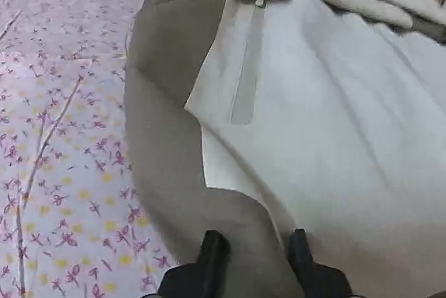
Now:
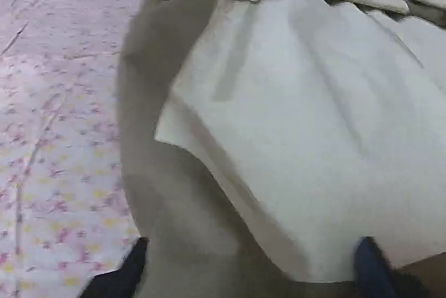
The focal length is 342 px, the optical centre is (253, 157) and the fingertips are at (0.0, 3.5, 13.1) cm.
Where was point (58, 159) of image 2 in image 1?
[60, 182]
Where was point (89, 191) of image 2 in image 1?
[98, 222]
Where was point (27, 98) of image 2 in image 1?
[21, 104]
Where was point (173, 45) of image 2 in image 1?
[185, 50]
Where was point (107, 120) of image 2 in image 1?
[113, 137]
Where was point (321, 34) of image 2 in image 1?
[331, 46]
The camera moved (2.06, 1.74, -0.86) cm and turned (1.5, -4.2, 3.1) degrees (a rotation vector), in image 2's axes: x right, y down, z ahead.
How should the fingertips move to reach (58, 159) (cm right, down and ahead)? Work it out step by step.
Match in image 1: (60, 182)
Lens distortion: too large to triangulate
Depth by eye ≈ 14.5 cm
Right of the camera ≈ -9.4 cm
Down from the camera ≈ 0.1 cm
Offset = (right, down, depth) - fingertips = (-9.4, 0.1, 14.5) - (0.0, 3.5, 13.1) = (-9.4, -3.4, 1.4) cm
Would closing now pinch that exact spot? no
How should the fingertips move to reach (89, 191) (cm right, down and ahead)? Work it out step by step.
Match in image 1: (98, 222)
Lens distortion: large, but it has little effect on this depth
Without the rotation = (98, 222) rotated by (-1.5, 4.2, -3.1) degrees = (130, 237)
Shift in y = 237 - 191 = 46 px
Pixels from centre = 237 - 157 = 80 px
Depth = (focal length * move down - pixels from centre * move ahead) / shift = (342 * 1.74 - 80 * (-0.86)) / 46 = (595.08 - (-68.8)) / 46 = 663.88 / 46 = 14.4 cm
Right of the camera ≈ -7.6 cm
Down from the camera ≈ 1.6 cm
Offset = (right, down, depth) - fingertips = (-7.6, 1.6, 14.4) - (0.0, 3.5, 13.1) = (-7.6, -1.9, 1.3) cm
Would closing now pinch that exact spot? no
